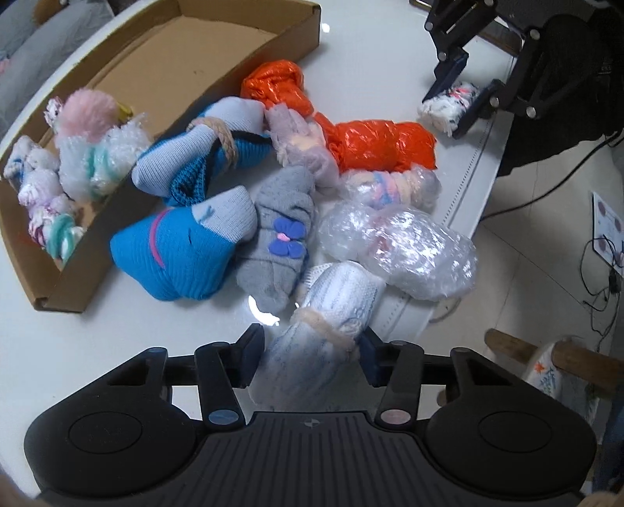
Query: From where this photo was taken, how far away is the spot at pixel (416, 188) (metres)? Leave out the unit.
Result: 0.155
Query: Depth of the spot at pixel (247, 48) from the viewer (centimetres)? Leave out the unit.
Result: 20.4
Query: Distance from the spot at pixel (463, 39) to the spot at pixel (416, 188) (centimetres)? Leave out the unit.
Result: 12.5
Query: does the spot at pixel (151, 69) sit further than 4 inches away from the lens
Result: Yes.
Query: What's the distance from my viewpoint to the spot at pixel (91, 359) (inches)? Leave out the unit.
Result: 5.8
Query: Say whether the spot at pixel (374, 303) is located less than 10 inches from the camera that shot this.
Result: Yes.
